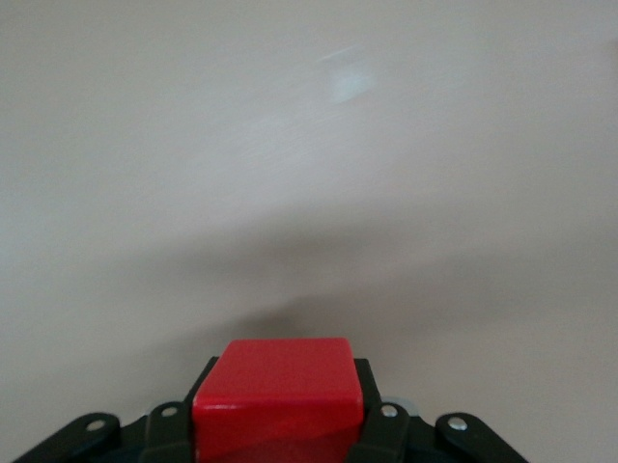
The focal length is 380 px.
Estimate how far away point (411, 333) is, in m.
0.258
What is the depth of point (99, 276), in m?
0.241
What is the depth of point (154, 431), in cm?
10.4
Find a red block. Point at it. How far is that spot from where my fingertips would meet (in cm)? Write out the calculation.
Where the fingertips would meet: pixel (288, 377), depth ≈ 16.4 cm
Red block: pixel (277, 400), depth ≈ 10.9 cm
Forward = object depth − fingertip depth = 10.9 − 16.4 = -5.5 cm
Right of the fingertips ≈ 0.0 cm
Down from the fingertips ≈ -1.4 cm
Distance = √(forward² + right² + down²) = √((-5.5)² + 0.0² + (-1.4)²) = 5.7 cm
